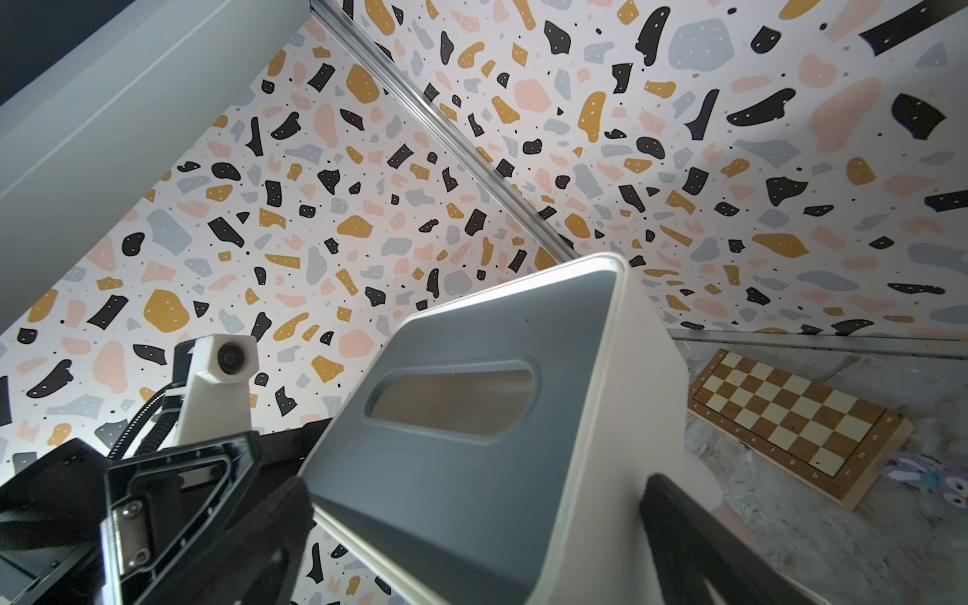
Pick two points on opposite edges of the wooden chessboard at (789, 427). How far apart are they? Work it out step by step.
Actual span: about 12.3 cm
Endpoints: (769, 460), (817, 382)
Span in the image = sqrt((817 - 769)^2 + (460 - 382)^2) = 92 px
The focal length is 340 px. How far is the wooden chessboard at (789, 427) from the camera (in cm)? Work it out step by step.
Distance from the camera = focal length * actual span / span in the image = 340 * 12.3 / 92 = 45.5 cm
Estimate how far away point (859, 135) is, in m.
0.34
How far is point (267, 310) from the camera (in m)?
0.59
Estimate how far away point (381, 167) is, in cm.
65.9
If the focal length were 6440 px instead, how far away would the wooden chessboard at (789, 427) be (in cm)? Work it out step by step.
Distance from the camera = focal length * actual span / span in the image = 6440 * 12.3 / 92 = 861.0 cm
